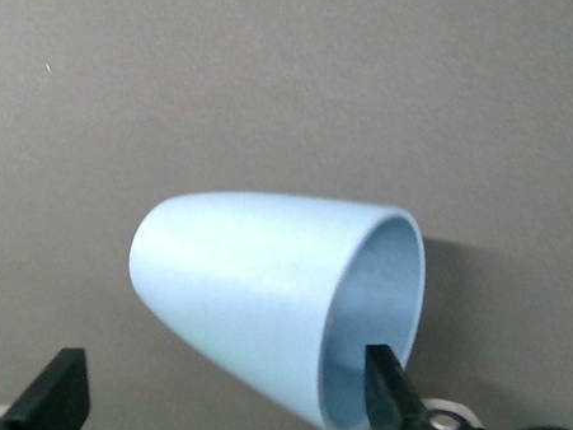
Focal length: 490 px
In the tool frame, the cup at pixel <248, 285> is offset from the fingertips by one centimetre right, three centimetres up and zero centimetres back.
